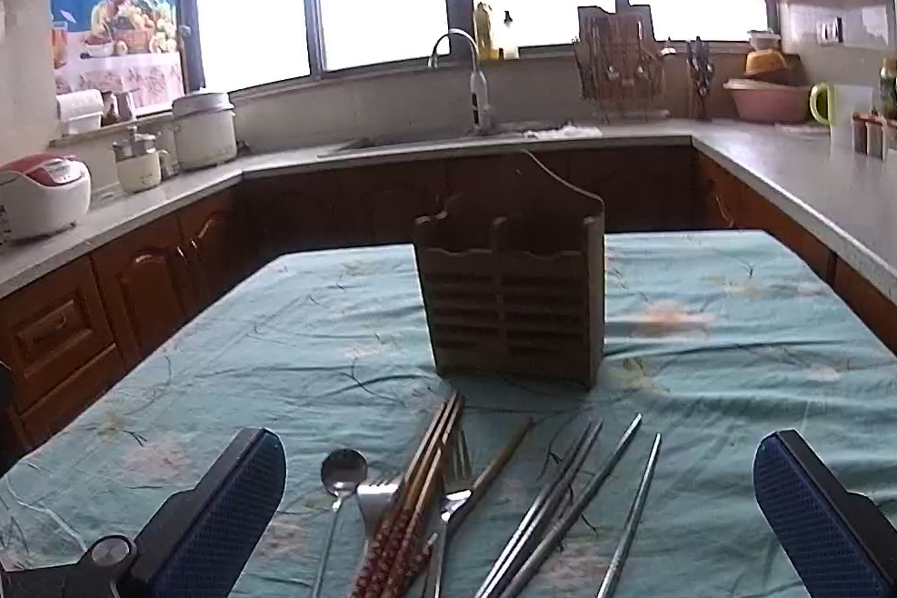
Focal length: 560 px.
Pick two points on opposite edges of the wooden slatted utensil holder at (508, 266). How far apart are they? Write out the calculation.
True size ≈ 17.7 cm
Edges: (508, 155), (508, 374)
Size in pixels = 374 − 155 = 219 px
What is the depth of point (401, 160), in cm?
149.5
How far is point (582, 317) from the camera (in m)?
0.407
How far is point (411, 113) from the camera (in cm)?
201.8
